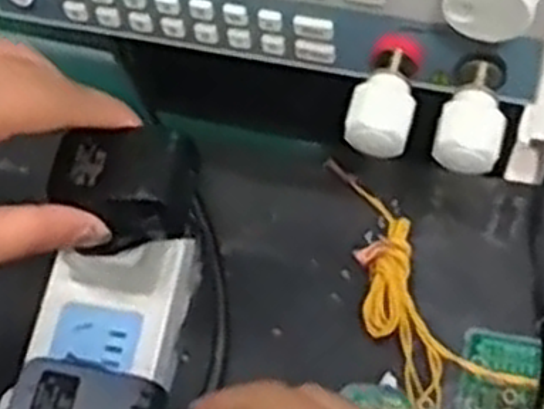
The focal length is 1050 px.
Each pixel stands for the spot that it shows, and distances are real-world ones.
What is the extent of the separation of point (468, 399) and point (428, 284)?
5.4cm

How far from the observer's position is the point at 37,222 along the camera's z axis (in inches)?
14.25

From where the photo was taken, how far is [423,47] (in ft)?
1.19

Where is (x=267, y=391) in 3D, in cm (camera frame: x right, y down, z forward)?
(-0.1, 6.1, 34.4)

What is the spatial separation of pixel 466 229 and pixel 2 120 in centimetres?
22.8

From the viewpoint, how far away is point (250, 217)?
0.48 metres

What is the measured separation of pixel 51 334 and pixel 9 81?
123mm

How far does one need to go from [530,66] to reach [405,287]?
5.20 inches

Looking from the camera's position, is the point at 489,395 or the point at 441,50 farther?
the point at 489,395

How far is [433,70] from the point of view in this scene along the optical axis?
369 mm

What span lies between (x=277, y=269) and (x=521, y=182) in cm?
12.4

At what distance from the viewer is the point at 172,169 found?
1.237ft

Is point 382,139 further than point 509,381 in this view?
No

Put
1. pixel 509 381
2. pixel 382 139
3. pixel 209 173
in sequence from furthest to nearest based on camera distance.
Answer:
1. pixel 209 173
2. pixel 509 381
3. pixel 382 139

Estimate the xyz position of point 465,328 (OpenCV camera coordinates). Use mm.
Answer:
(84, 54, 452)

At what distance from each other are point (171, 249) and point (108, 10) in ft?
0.34

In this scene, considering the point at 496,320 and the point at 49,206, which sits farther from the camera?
the point at 496,320

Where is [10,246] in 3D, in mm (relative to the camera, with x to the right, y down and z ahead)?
(-88, 14, 357)

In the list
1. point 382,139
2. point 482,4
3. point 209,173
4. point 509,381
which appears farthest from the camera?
point 209,173

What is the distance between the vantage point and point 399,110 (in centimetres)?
34.7

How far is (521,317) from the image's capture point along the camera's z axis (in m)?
0.46

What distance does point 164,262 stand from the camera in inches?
17.30

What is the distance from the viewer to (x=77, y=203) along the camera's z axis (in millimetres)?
377
